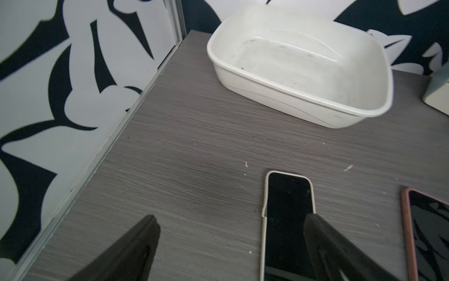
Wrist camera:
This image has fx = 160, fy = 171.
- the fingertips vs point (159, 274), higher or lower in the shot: higher
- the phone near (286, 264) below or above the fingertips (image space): below
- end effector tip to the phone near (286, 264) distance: 17.1cm
